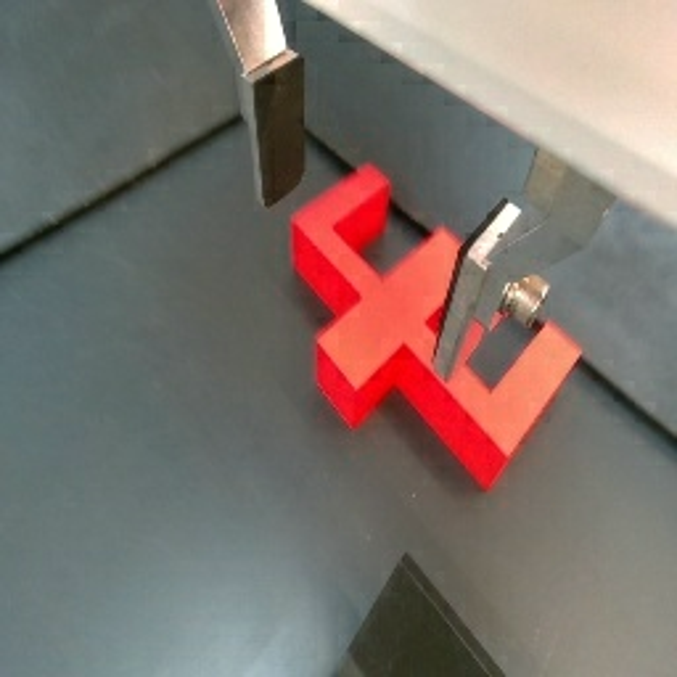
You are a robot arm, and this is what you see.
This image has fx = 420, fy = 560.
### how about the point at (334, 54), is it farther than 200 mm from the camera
yes

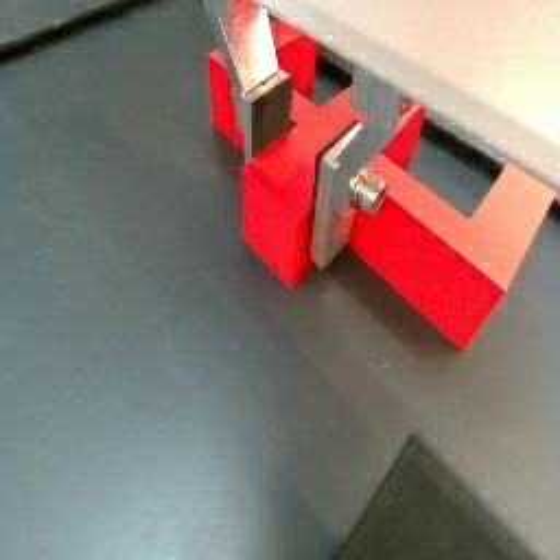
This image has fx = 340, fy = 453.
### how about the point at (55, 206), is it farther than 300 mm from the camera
no

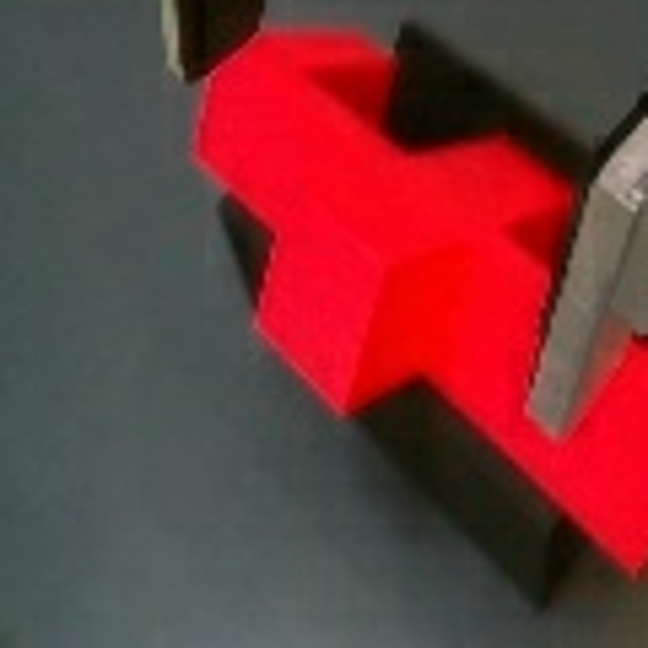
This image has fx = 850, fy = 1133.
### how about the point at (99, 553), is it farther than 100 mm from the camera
yes

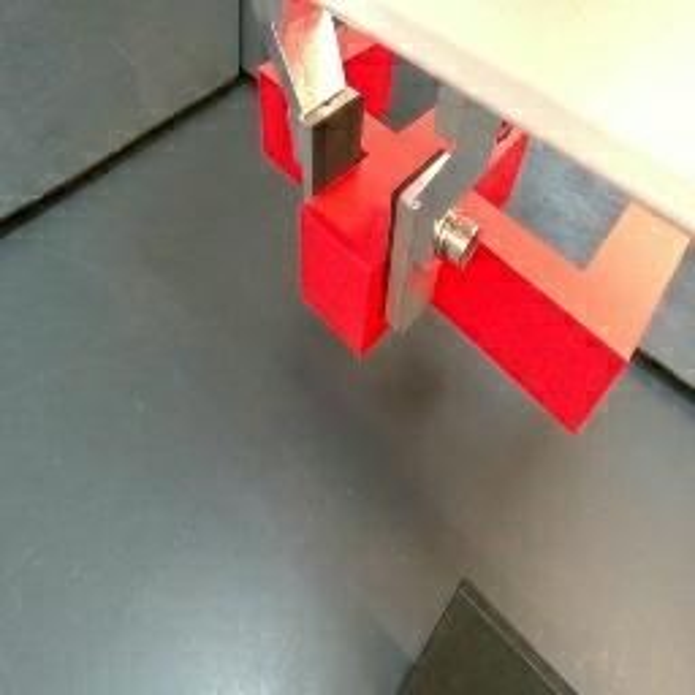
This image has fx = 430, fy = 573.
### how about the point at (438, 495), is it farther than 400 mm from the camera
no

